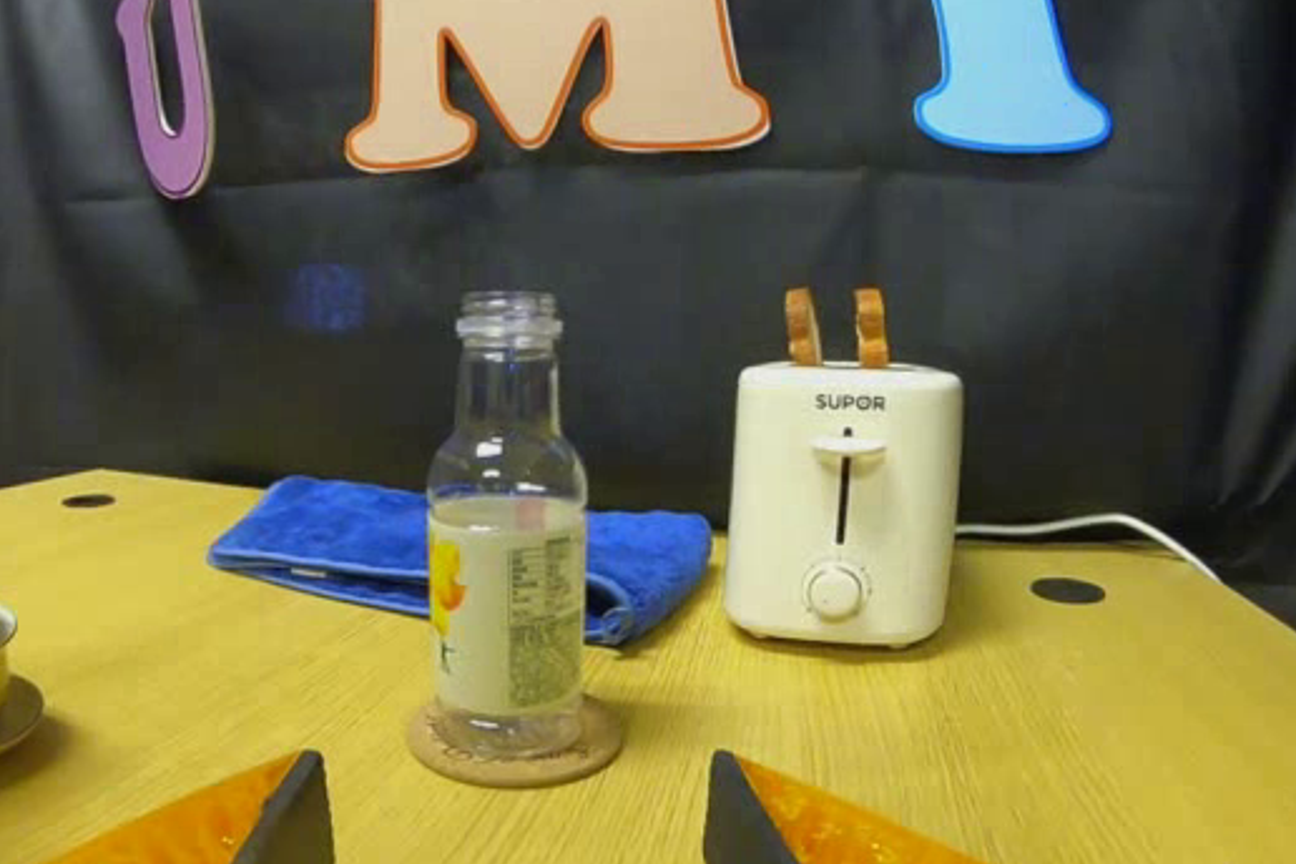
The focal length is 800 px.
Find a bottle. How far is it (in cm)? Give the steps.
Position in the image: (501, 470)
Endpoints: (430, 524), (583, 524)
Apparent size = 583 - 430 = 153 px
Actual size ≈ 5.4 cm
Depth = focal length · actual size / apparent size = 800 · 5.4 / 153 = 28.2 cm
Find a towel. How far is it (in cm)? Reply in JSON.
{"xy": [332, 533], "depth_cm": 53.3}
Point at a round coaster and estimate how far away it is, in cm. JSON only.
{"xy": [501, 772], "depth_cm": 28.1}
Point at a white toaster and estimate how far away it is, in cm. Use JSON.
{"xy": [847, 445], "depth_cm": 36.8}
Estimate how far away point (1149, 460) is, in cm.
50.5
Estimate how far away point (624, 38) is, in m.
0.57
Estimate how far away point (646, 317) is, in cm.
62.0
